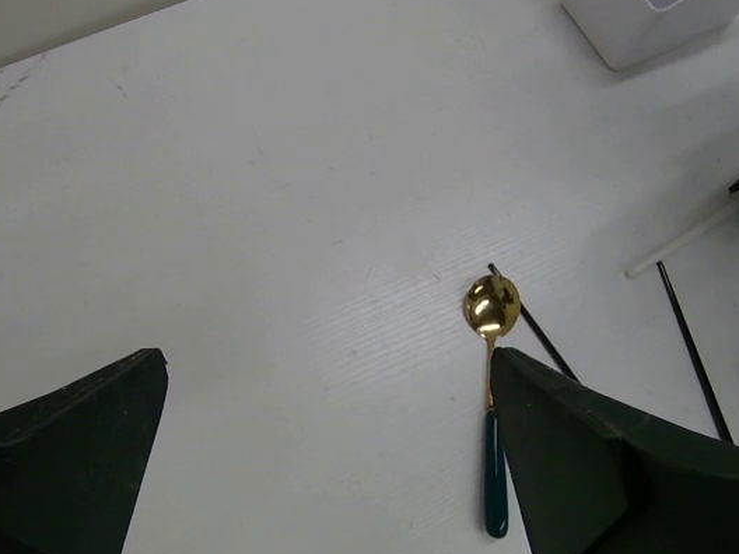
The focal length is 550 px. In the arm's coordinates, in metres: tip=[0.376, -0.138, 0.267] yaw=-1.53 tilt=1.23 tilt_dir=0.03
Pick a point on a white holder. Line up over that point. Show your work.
White holder: pixel (638, 6)
Going straight down, the gripper lands at: (328, 442)
Error right in the image ≈ 0.244 m
Error up in the image ≈ 0.327 m
Image right, in the arm's axes = (cos(yaw), sin(yaw)) = (cos(-1.53), sin(-1.53)) = (0.041, -0.999)
Image up, in the arm's axes = (-sin(yaw), cos(yaw)) = (0.999, 0.041)
Move = error right * image right + error up * image up = 0.244 * (0.041, -0.999) + 0.327 * (0.999, 0.041) = (0.337, -0.230) m
Goal = tip + move = (0.376, -0.138) + (0.337, -0.230) = (0.713, -0.368) m
Distance to move = sqrt(0.337^2 + (-0.230)^2) = 0.408 m
Lined up before moving (within 0.02 m)? 0.408 >= 0.02, so no
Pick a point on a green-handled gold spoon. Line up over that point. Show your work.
Green-handled gold spoon: pixel (491, 305)
Going straight down, the gripper lands at: (328, 442)
Error right in the image ≈ 0.122 m
Error up in the image ≈ 0.099 m
Image right, in the arm's axes = (cos(yaw), sin(yaw)) = (cos(-1.53), sin(-1.53)) = (0.041, -0.999)
Image up, in the arm's axes = (-sin(yaw), cos(yaw)) = (0.999, 0.041)
Move = error right * image right + error up * image up = 0.122 * (0.041, -0.999) + 0.099 * (0.999, 0.041) = (0.104, -0.118) m
Goal = tip + move = (0.376, -0.138) + (0.104, -0.118) = (0.480, -0.256) m
Distance to move = sqrt(0.104^2 + (-0.118)^2) = 0.157 m
Lined up before moving (within 0.02 m)? 0.157 >= 0.02, so no
